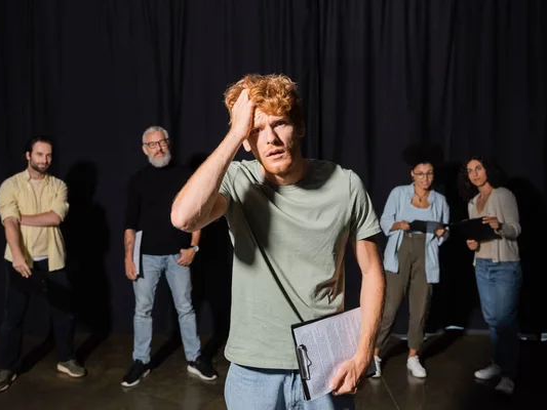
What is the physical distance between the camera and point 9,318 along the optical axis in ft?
12.3

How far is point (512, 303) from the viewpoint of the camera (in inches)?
144

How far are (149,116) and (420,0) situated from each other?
2.29m

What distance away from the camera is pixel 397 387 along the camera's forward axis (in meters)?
3.81

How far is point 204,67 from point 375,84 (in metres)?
1.34

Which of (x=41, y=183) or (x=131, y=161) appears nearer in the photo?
(x=41, y=183)

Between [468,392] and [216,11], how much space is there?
326cm

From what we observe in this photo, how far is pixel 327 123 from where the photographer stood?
477 cm

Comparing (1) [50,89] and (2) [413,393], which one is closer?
(2) [413,393]

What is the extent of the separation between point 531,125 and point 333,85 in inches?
62.8

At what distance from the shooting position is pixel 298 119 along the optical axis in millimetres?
1400

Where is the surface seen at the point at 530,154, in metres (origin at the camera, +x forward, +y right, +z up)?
(4.82, 2.03, 0.40)

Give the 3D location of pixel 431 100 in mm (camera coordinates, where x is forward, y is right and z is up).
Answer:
(4761, 1238, 817)

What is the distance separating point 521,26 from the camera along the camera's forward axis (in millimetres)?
4719

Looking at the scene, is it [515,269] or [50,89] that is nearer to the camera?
[515,269]

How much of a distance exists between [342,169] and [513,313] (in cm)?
261

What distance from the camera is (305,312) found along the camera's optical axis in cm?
143

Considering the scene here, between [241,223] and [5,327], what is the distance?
2901 millimetres

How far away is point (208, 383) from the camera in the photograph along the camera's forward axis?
12.7 ft

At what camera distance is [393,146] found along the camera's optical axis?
4783 mm

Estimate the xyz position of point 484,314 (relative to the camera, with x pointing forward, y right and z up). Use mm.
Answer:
(3768, 1309, -677)
